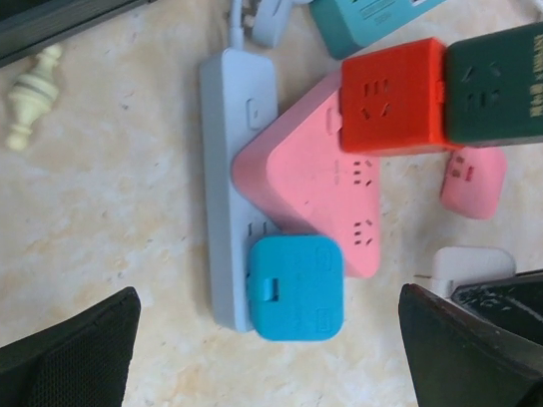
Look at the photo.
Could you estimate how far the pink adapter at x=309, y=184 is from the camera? roughly 26.1 centimeters
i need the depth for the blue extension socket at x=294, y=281 roughly 25.8 centimeters
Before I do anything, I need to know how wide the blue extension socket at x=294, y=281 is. roughly 5.7 centimeters
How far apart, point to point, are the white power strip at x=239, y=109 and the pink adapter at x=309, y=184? roughly 6.2 centimeters
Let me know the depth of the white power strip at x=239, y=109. roughly 25.8 centimeters
